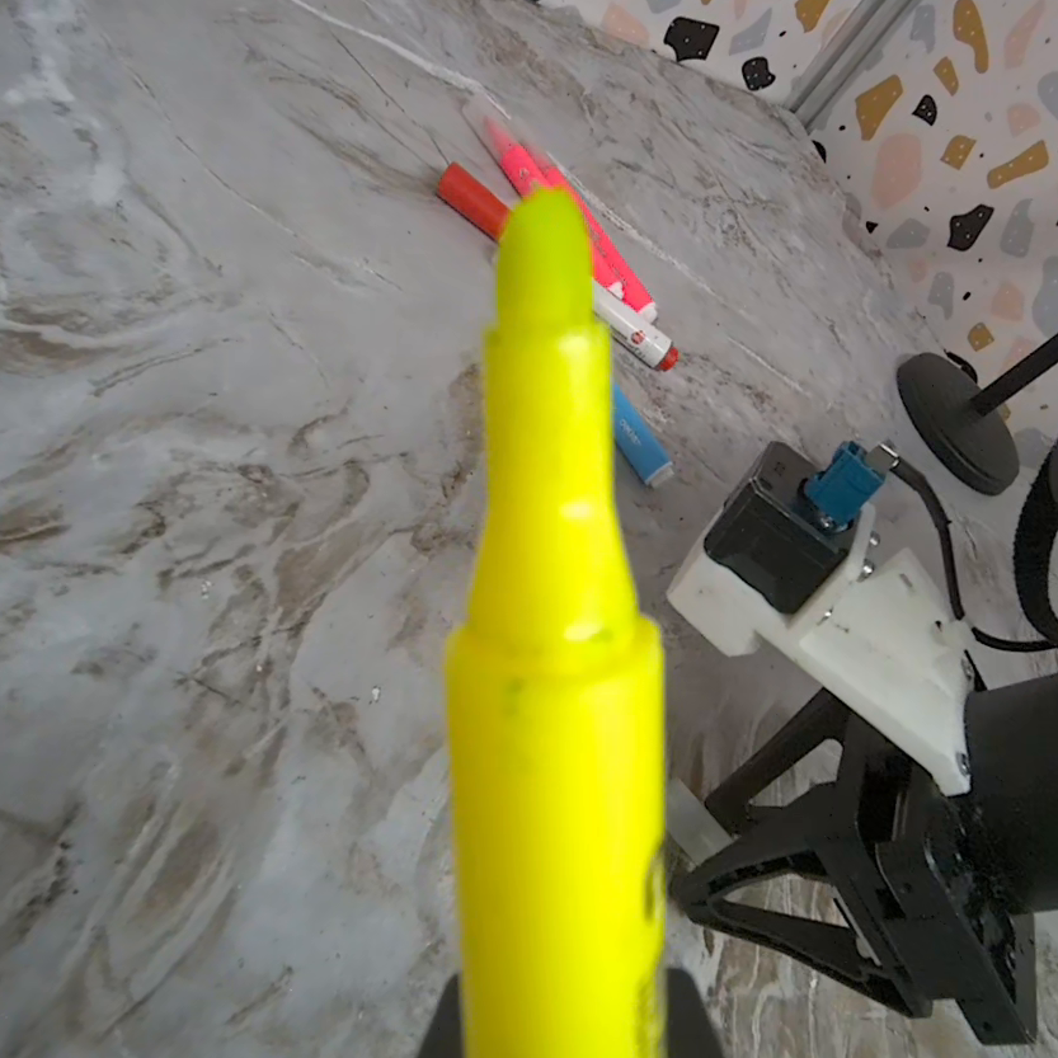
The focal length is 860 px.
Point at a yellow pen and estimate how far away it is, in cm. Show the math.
Location: (544, 917)
Edges: (449, 728), (662, 725)
Apparent size = sqrt((662 - 449)^2 + (728 - 725)^2) = 213 px
Real size ≈ 1.4 cm
Distance from the camera = focal length * real size / apparent size = 860 * 1.4 / 213 = 5.7 cm
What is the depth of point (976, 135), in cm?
75.3
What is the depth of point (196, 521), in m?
0.265
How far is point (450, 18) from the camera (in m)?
0.520
